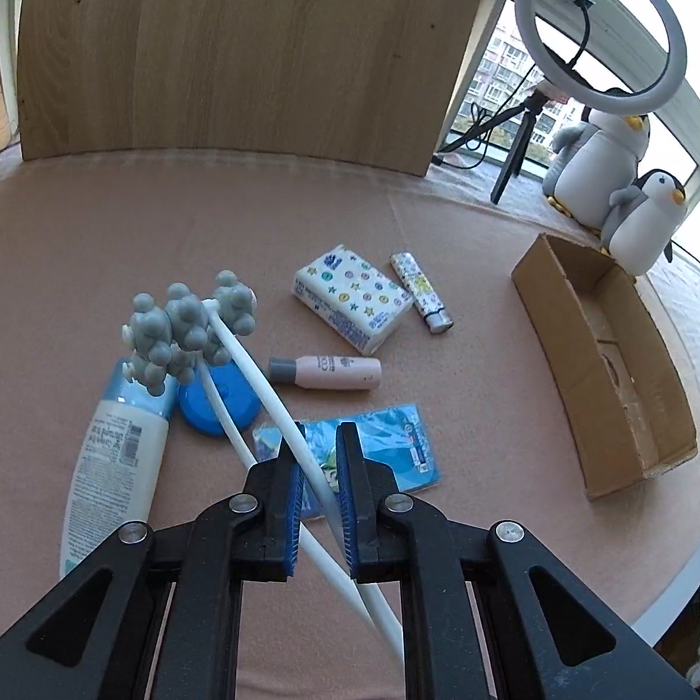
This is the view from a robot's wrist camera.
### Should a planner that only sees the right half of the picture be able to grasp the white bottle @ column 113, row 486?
no

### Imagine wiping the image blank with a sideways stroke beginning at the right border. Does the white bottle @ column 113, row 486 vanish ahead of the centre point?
no

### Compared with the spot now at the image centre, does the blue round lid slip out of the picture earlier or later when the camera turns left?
later

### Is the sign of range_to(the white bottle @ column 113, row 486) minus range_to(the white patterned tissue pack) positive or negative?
negative

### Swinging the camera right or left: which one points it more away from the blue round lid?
right

